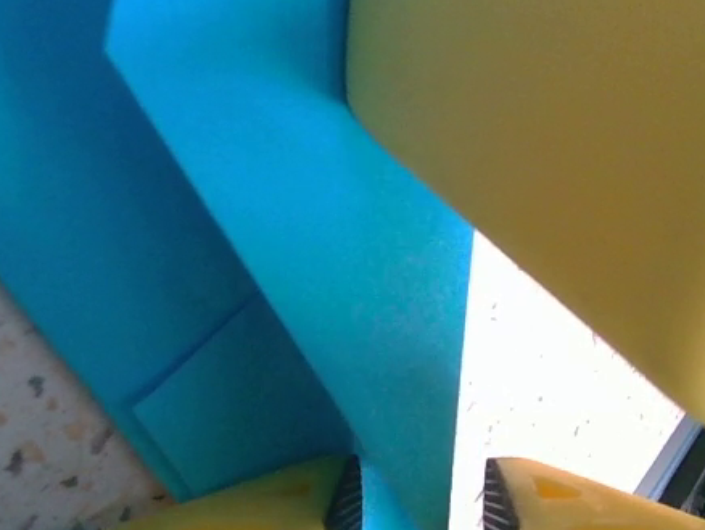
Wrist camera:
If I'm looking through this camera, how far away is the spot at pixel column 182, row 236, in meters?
~0.071 meters
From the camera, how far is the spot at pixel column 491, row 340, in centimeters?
~12.8 centimeters
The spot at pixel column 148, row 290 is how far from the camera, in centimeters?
~7.0 centimeters
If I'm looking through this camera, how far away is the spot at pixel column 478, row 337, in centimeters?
~12.5 centimeters
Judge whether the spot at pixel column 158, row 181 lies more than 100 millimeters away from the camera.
no
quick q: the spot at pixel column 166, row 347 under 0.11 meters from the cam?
yes
